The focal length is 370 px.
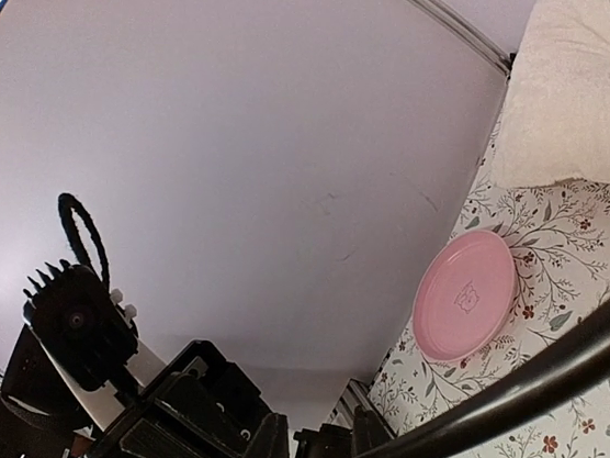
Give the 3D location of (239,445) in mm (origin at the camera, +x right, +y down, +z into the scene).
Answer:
(-26, 85, 130)

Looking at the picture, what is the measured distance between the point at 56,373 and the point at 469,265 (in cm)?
52.4

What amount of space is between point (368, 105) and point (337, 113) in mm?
60

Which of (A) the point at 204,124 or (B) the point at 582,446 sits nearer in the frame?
(B) the point at 582,446

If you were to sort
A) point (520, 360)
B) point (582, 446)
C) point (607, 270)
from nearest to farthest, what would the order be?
1. point (582, 446)
2. point (607, 270)
3. point (520, 360)

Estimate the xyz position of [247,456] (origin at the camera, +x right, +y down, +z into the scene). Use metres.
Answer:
(-0.013, 0.049, 0.070)

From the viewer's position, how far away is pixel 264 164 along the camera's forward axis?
24.07 inches

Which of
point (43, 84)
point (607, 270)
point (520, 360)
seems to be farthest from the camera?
point (43, 84)

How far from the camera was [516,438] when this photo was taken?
0.315 metres

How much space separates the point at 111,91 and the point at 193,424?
1.893 ft

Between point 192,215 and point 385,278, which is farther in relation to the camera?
point 385,278

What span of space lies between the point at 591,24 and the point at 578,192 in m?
0.221

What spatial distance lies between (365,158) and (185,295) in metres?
0.392

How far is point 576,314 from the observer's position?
1.057 ft

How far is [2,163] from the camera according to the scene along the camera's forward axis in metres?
0.503

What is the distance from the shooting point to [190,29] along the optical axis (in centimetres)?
55.3

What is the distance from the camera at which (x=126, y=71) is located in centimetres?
53.9

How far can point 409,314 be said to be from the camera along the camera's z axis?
70.2 cm

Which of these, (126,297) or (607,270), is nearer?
(607,270)

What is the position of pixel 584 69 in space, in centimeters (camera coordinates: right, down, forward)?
(31.3, -18.2, 31.4)

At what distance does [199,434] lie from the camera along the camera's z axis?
13.0 cm

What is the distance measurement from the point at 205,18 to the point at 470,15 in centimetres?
50.2

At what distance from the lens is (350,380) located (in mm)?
693
